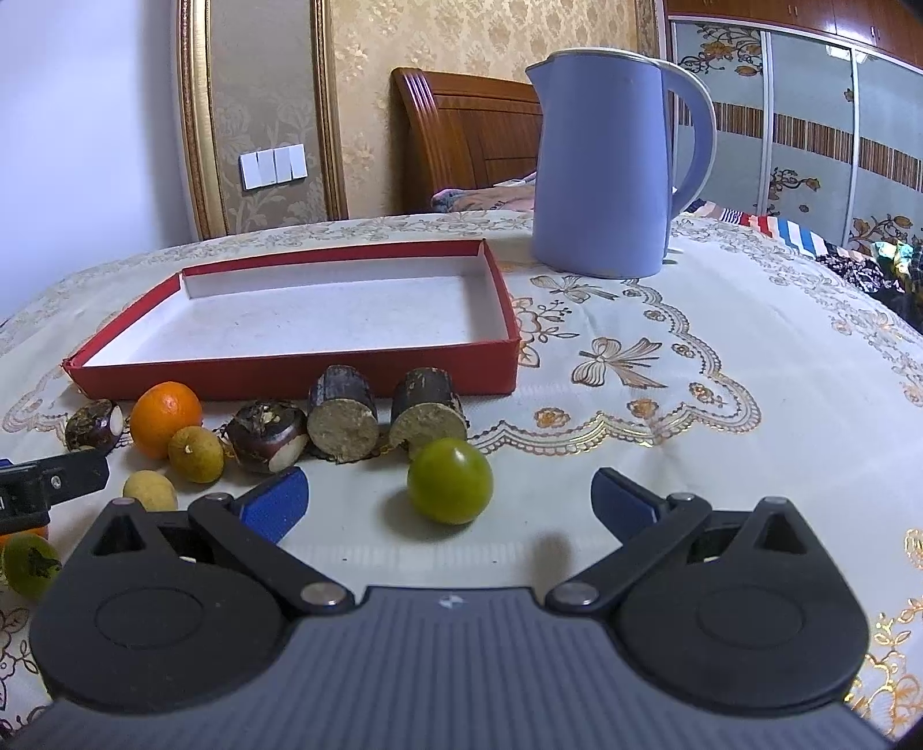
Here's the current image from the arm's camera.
Query: Seen from the camera, does reaching the green fruit at (450, 477) from its left put the hand between the orange at (168, 407) and the green fruit at (450, 477)?
Result: yes
Query: Suppose the round yellow-green fruit at (197, 452) moved straight down the image without any sideways drift. Would it end up in the left half of the frame?
Result: yes
Query: For the orange at (168, 407) to be deleted by the crop, which half of the frame should be trimmed off, right or left?
Result: left
Query: To push the round yellow-green fruit at (197, 452) off the farther of the photo's left and right edges, which side of it do I poke, right or left?
Result: left
